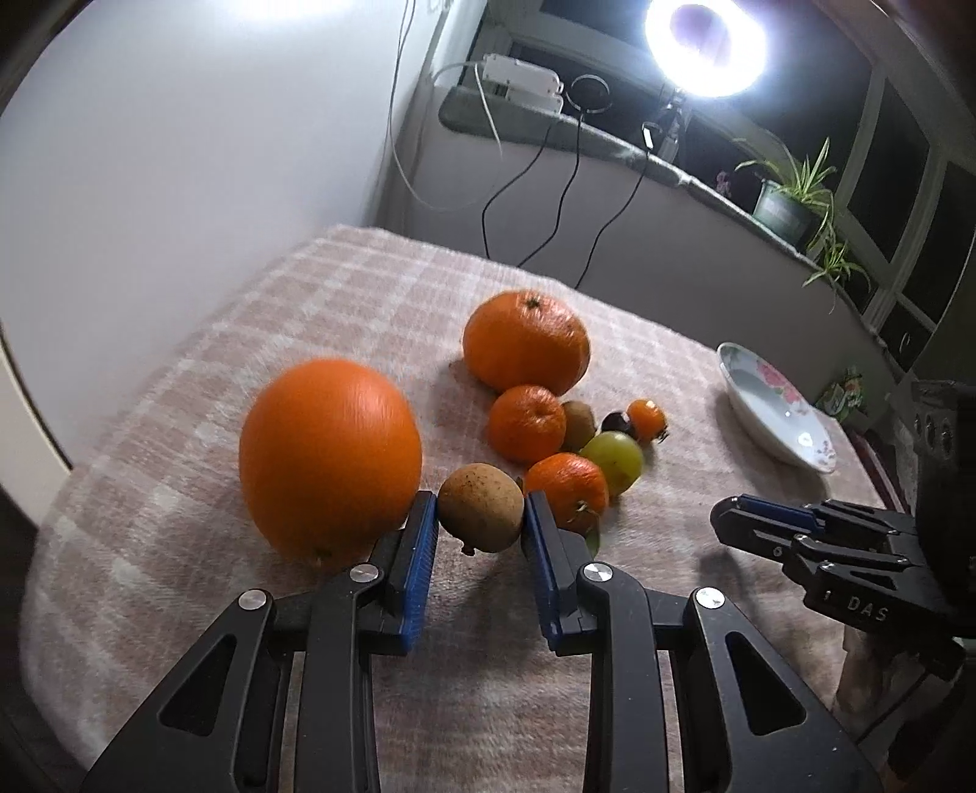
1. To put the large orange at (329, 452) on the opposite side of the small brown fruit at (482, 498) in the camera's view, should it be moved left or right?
right
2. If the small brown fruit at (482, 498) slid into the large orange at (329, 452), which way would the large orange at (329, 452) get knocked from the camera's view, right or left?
left
